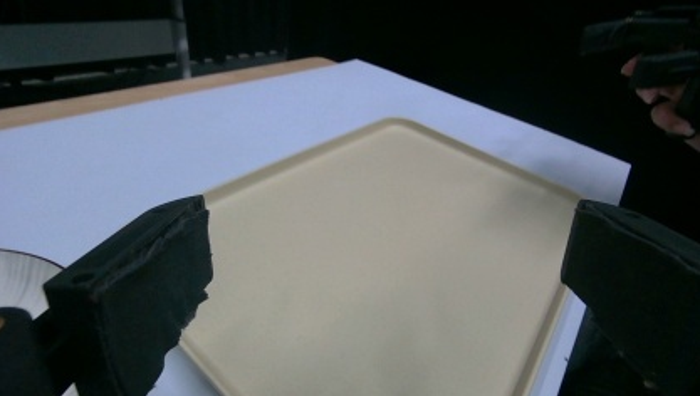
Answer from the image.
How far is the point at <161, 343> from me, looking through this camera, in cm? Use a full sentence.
Measured from the camera, the point at <161, 343> is 6.9 centimetres away.
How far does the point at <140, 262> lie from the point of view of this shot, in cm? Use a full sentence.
In this image, the depth of the point at <140, 262> is roughly 6.4 centimetres.
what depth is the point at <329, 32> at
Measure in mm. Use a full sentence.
The depth of the point at <329, 32> is 1221 millimetres.
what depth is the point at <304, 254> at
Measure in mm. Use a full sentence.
The camera sees the point at <304, 254> at a depth of 275 millimetres.
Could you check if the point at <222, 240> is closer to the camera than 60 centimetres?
yes
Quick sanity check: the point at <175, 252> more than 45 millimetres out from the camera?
yes
